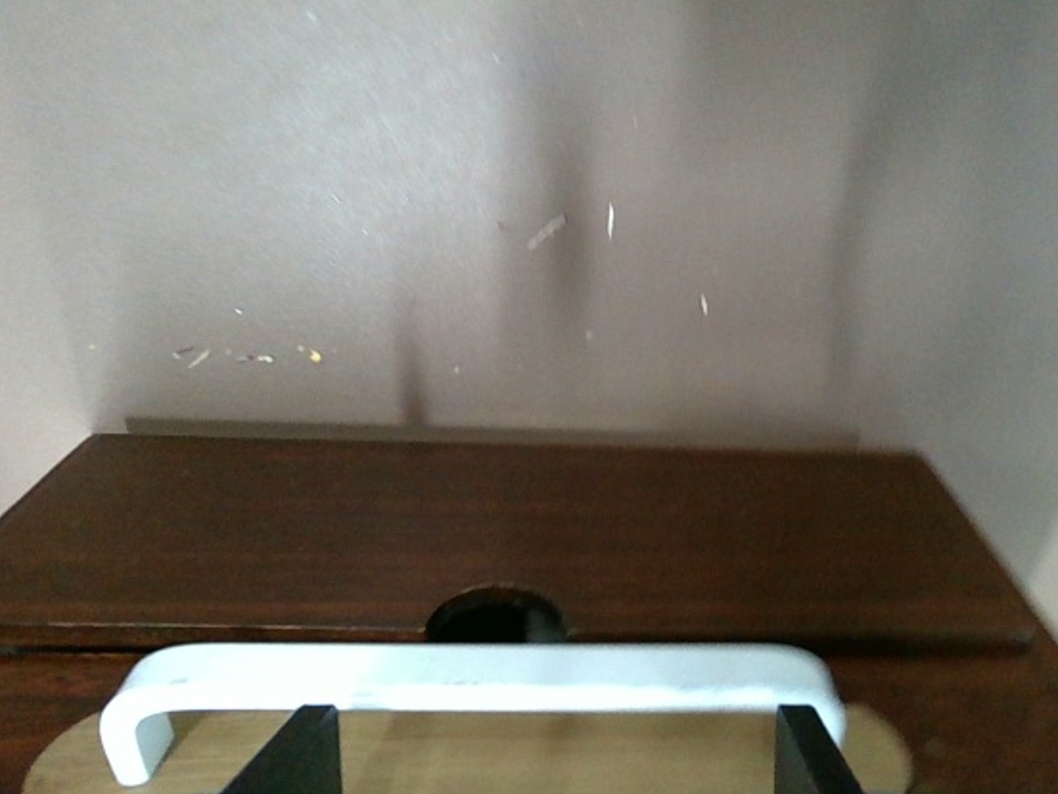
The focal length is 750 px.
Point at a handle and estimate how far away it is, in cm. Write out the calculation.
Location: (468, 681)
Opposite edges: (103, 719), (828, 676)
Apparent size = √((828 - 103)² + (719 - 676)²) = 726 px
True size ≈ 16.0 cm
Depth = focal length × true size / apparent size = 750 × 16.0 / 726 = 16.5 cm
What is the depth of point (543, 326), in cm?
28.2
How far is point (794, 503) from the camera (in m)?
0.276
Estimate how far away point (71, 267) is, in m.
0.263
